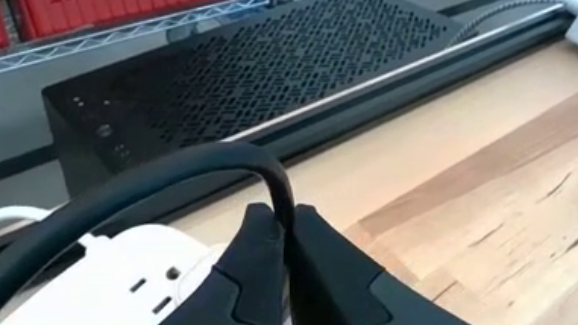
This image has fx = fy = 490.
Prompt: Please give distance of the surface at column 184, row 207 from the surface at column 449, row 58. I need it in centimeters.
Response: Around 22.5 cm.

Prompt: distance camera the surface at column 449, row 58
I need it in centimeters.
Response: Around 36.6 cm.

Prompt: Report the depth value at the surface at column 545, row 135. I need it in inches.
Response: Around 13.2 in.

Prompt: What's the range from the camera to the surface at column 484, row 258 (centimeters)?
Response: Around 25.9 cm.

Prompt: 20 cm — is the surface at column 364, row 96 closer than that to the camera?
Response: No.

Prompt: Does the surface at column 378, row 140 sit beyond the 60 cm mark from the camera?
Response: No.

